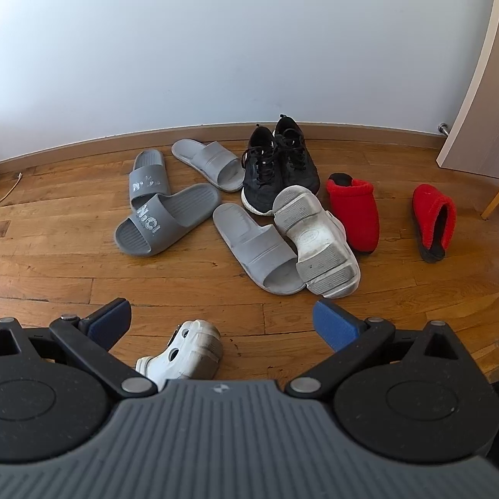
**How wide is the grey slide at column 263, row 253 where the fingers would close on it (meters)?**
That'd be about 0.095 m.

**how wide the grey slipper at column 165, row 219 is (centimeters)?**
Around 10.7 cm across.

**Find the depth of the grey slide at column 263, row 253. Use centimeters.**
The depth is 55.2 cm.

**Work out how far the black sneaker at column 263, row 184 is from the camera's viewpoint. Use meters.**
That's 0.645 m.

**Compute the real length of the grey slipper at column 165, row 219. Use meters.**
Roughly 0.256 m.

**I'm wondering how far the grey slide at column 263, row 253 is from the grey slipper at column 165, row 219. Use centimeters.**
Close to 21.3 cm.

